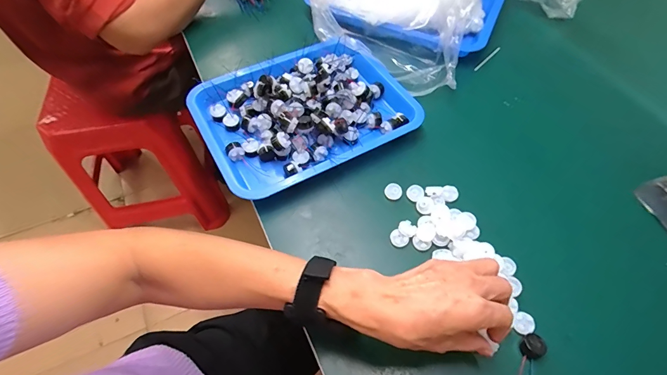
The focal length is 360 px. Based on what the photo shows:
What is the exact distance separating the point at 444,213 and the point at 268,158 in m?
0.235

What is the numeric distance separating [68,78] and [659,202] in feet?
3.482

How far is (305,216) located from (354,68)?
265 millimetres

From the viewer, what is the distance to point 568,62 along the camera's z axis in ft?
2.037

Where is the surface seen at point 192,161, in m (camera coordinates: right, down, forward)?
(-0.422, -0.079, 1.076)

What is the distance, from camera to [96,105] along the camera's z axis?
84.6 cm

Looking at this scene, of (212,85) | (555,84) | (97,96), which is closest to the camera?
(212,85)

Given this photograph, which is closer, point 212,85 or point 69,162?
point 212,85

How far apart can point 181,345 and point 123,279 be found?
0.255 m

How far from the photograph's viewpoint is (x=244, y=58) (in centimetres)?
69.4

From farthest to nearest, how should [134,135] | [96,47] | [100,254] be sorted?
[134,135] > [96,47] > [100,254]

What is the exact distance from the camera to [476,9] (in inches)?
24.80

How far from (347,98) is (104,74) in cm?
57.3

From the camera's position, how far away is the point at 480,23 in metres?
0.629

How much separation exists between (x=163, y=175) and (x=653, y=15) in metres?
1.528

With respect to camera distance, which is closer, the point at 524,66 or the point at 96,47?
the point at 524,66

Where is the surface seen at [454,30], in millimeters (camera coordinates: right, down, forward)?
(191, -246, 565)

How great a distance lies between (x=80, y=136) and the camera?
87.3cm

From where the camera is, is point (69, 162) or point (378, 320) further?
point (69, 162)

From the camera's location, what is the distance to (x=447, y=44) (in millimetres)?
553

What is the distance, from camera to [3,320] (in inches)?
7.91

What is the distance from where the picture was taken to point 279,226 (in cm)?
43.4

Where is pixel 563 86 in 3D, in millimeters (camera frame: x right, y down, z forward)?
(376, -165, 588)
